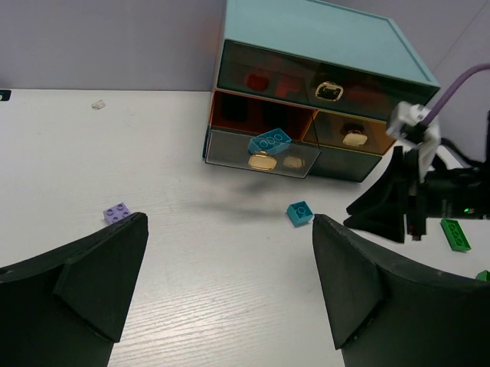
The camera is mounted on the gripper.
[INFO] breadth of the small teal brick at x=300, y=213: 39 mm
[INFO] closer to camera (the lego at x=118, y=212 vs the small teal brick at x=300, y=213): the lego
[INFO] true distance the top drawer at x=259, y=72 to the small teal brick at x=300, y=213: 238 mm
